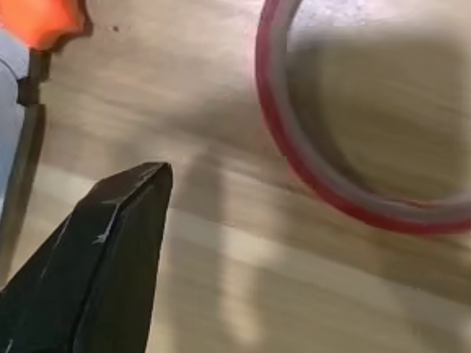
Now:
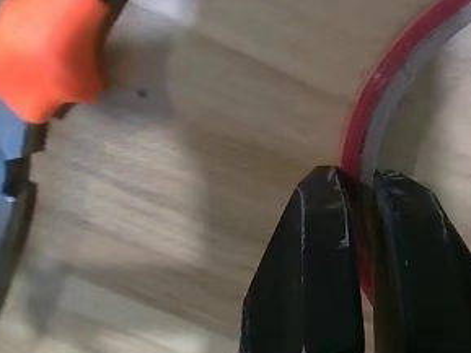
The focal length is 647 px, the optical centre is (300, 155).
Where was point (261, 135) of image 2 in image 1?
[205, 50]
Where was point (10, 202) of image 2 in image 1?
[23, 111]
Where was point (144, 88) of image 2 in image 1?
[116, 24]
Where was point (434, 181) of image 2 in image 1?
[342, 73]
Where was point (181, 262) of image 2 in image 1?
[156, 156]
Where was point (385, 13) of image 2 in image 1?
out of view
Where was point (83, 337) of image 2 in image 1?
hidden
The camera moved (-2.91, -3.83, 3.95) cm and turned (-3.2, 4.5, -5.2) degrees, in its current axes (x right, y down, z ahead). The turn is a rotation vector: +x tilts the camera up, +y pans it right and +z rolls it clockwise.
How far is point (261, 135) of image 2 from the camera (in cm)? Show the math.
In image 1: (205, 50)
Lens distortion: small
Without the rotation = (205, 50) rotated by (3.2, -4.5, 5.2) degrees = (163, 0)
Shift in y = 0 - 135 = -135 px
Pixels from centre = 0 - 155 = -155 px
Depth = (focal length * move down - pixels from centre * move ahead) / shift = (647 * (-3.83) - (-155) * 3.95) / (-135) = (-2478.01 - (-612.25)) / (-135) = -1865.76 / (-135) = 13.8 cm
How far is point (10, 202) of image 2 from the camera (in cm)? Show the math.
In image 1: (23, 111)
Lens distortion: small
Without the rotation = (23, 111) rotated by (3.2, -4.5, 5.2) degrees = (-34, 44)
Shift in y = 44 - 202 = -158 px
Pixels from centre = 44 - 155 = -111 px
Depth = (focal length * move down - pixels from centre * move ahead) / shift = (647 * (-3.83) - (-111) * 3.95) / (-158) = (-2478.01 - (-438.45)) / (-158) = -2039.56 / (-158) = 12.9 cm
